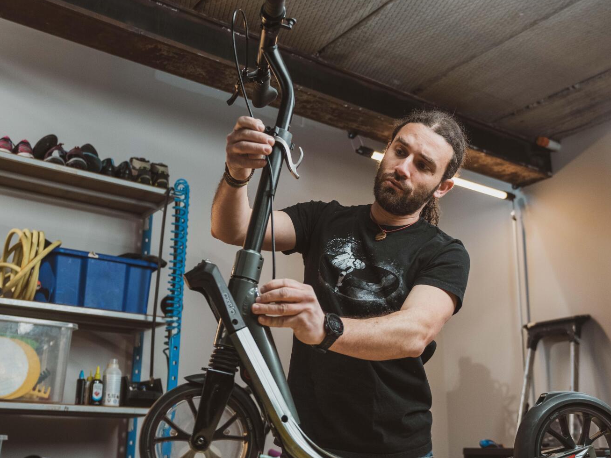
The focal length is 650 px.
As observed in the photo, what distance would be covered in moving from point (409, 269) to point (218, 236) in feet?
1.33

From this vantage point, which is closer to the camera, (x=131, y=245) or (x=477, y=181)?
(x=131, y=245)

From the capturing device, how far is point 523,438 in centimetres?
95

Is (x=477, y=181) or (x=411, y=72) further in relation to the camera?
(x=477, y=181)

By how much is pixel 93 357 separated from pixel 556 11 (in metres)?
2.57

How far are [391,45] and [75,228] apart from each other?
173 centimetres

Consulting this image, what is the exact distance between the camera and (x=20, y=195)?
2863mm

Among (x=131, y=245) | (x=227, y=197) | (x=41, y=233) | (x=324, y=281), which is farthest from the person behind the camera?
(x=131, y=245)

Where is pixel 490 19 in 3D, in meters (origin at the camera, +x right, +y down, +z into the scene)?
(0.84, -0.95, 3.00)

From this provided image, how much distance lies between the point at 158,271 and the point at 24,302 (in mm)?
562

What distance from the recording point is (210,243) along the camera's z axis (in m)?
3.33

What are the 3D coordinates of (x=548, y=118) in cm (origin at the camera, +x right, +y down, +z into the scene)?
(143, -65, 386)

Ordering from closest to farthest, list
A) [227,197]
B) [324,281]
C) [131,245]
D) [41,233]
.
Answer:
[227,197] → [324,281] → [41,233] → [131,245]

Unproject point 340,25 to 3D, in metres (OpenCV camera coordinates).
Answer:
(0.16, -0.94, 3.06)

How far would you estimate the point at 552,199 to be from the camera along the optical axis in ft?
13.2

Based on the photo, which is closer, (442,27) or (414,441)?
(414,441)

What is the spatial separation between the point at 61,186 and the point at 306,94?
3.99 ft

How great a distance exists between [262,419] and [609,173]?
3.31m

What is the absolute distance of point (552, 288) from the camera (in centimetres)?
385

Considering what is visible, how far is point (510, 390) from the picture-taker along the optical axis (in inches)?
151

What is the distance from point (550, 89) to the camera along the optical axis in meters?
3.57

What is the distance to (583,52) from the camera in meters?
3.23

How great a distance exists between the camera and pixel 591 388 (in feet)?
11.6
